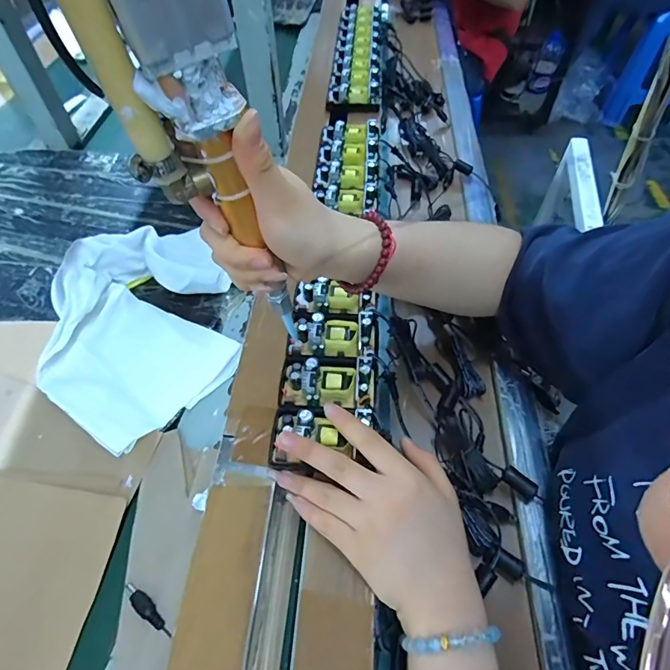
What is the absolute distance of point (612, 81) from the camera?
2127mm

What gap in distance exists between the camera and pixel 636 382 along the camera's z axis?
0.267 metres

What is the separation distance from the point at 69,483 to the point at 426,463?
12.01 inches

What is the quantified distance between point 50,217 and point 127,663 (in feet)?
1.768

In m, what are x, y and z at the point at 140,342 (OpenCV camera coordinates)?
(-0.198, 0.007, 0.439)

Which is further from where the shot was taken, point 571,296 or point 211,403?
point 211,403

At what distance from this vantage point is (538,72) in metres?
1.825

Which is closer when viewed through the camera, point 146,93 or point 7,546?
point 146,93

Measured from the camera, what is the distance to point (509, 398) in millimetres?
404

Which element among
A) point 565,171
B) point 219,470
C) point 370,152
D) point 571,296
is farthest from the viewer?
point 565,171

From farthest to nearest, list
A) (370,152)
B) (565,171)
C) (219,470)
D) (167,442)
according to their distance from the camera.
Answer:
1. (565,171)
2. (370,152)
3. (167,442)
4. (219,470)

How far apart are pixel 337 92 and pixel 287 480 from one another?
1.913ft

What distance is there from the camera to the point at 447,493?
311 millimetres

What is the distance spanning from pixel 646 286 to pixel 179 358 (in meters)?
0.390

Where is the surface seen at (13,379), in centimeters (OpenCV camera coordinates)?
(-32.0, 4.4, 43.0)

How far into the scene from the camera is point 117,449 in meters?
0.377

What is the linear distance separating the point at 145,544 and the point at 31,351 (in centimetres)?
24.4

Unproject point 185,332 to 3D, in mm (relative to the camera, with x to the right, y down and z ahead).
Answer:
(-157, -3, 453)

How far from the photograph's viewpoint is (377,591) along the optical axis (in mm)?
279

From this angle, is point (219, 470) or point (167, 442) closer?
point (219, 470)

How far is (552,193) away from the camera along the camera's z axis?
30.64 inches

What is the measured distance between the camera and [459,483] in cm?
36.2

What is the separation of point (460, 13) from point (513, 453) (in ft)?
4.353
